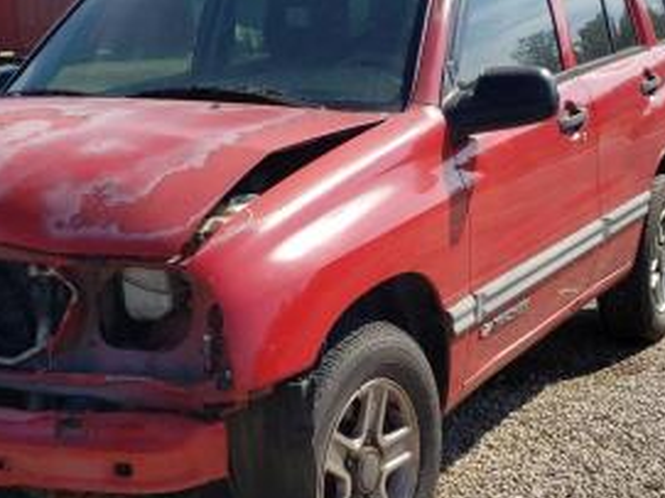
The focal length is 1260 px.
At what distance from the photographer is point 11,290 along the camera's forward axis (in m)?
3.27

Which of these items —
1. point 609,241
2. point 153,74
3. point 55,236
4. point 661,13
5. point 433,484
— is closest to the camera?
point 55,236

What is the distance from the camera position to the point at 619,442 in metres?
4.85

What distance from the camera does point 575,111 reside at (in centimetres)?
482

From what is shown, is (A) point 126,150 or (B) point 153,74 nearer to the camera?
(A) point 126,150

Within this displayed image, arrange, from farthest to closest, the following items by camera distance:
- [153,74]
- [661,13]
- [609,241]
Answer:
[661,13]
[609,241]
[153,74]

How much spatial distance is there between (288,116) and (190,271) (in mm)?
927

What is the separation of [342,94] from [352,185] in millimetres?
719

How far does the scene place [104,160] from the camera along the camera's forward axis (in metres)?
3.20

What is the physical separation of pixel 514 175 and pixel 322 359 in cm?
137

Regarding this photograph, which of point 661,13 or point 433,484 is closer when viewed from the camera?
point 433,484

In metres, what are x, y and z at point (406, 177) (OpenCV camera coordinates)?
(0.22, -0.21, 3.69)

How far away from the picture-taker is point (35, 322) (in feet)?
10.6

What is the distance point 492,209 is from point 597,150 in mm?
1118

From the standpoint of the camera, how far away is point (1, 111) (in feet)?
12.3

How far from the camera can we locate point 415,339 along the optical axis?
154 inches

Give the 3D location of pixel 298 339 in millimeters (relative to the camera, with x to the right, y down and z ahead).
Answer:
(-84, 223, 3084)

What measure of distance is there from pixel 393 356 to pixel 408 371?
0.11m

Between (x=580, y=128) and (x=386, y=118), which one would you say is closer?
(x=386, y=118)

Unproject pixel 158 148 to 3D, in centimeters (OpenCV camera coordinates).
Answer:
(-45, -26, 328)

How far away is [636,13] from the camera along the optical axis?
5.97m

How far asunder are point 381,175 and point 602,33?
2313mm

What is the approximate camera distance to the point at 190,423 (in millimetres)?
2932
